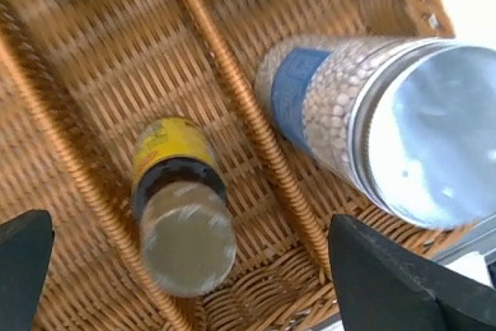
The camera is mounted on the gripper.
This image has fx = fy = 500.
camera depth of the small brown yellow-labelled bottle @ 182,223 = 14.6 cm
